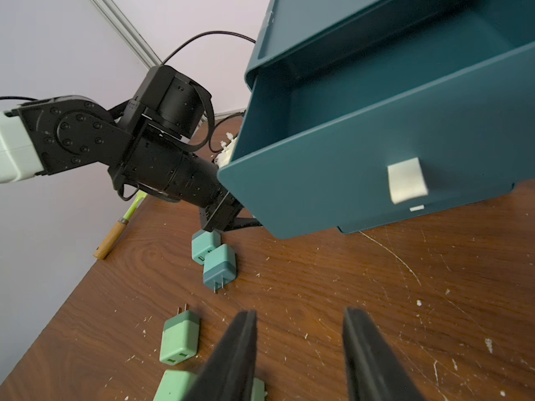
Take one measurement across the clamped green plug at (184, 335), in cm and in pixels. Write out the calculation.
Actual span ≈ 4.6 cm
Opposite edges: (163, 333), (198, 337)
Span in pixels = √((198 − 163)² + (337 − 333)²) = 35 px
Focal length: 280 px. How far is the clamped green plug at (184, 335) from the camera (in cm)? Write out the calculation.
Distance from the camera = focal length × actual span / span in pixels = 280 × 4.6 / 35 = 36.8 cm
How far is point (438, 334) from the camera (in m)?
0.240
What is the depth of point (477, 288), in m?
0.248
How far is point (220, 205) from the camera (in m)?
0.358
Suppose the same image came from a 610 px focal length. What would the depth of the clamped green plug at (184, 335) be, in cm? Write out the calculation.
Distance from the camera = focal length × actual span / span in pixels = 610 × 4.6 / 35 = 80.2 cm
